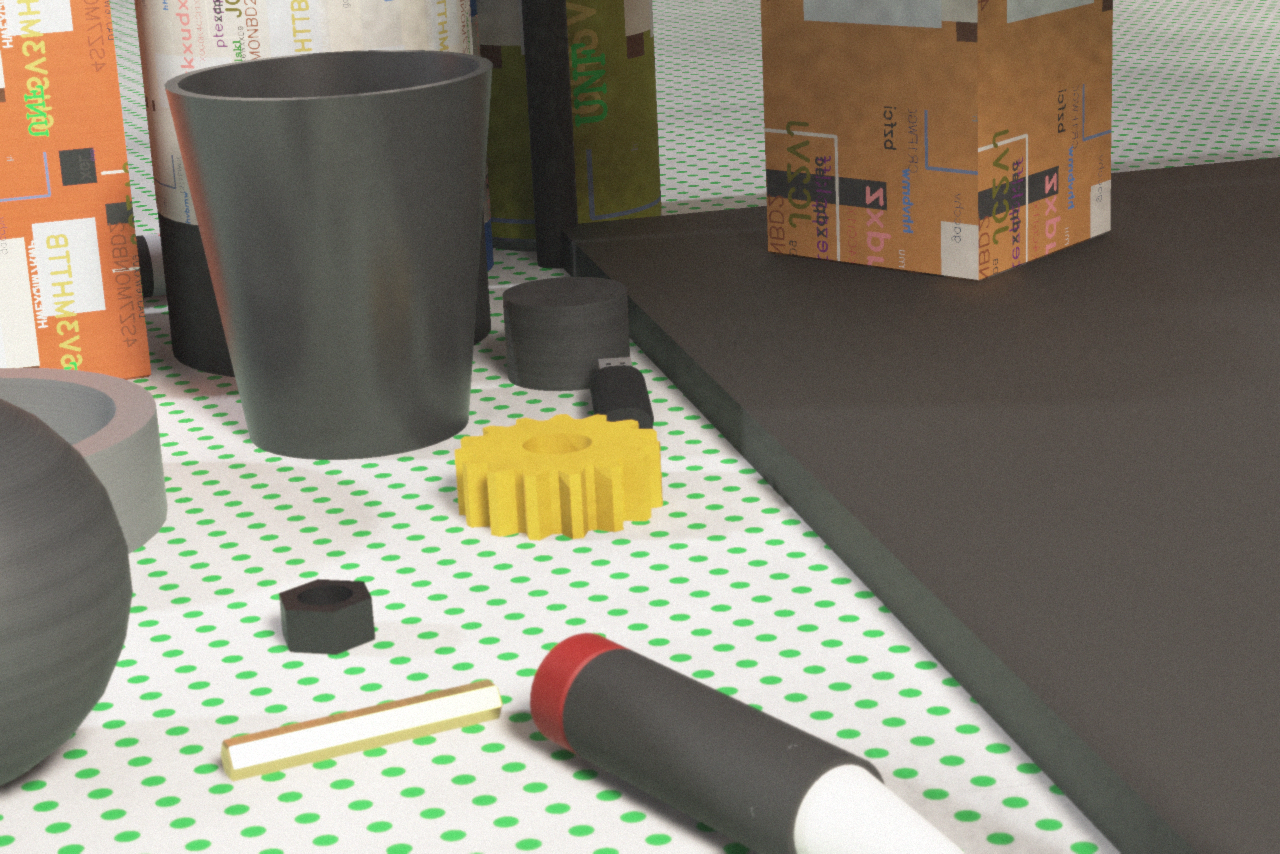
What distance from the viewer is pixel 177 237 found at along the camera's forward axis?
0.61m

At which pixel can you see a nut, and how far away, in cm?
(327,616), 42.5 cm

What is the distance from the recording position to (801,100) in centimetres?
64.8

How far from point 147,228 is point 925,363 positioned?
13.79 inches

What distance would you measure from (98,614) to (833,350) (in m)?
0.25

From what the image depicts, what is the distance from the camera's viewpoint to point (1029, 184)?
0.64 meters

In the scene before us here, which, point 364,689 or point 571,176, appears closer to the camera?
point 364,689

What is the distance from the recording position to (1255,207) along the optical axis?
2.292 ft

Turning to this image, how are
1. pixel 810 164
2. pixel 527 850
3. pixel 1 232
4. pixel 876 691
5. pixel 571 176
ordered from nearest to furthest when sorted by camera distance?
pixel 527 850 < pixel 876 691 < pixel 1 232 < pixel 810 164 < pixel 571 176

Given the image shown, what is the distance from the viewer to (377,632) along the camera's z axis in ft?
1.43

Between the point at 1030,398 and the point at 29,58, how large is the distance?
0.26m

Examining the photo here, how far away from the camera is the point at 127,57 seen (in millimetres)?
1236

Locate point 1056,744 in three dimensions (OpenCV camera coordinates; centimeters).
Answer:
(6.4, 4.9, 36.1)

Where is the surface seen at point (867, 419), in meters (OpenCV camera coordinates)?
(0.050, -0.002, 0.511)

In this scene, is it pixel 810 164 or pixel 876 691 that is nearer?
pixel 876 691

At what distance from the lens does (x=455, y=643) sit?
0.43m

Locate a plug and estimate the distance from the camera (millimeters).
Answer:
[621,392], 547 millimeters

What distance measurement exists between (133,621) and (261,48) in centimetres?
18.9

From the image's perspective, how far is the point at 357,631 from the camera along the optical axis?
1.410ft
